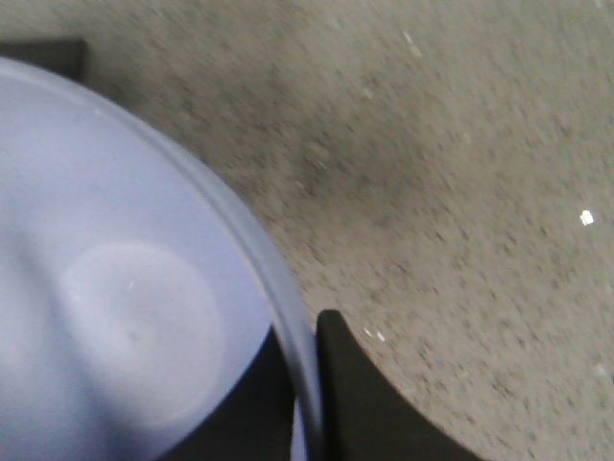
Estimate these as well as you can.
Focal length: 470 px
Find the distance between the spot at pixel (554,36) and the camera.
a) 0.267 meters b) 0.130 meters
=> a) 0.267 meters
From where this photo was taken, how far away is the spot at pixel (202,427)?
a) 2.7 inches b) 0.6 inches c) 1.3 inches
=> a) 2.7 inches
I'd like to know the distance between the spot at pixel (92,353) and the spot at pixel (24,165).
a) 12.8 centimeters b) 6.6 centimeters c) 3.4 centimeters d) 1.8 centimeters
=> b) 6.6 centimeters
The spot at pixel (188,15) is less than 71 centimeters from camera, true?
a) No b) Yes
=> b) Yes
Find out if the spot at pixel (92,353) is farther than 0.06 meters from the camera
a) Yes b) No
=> a) Yes
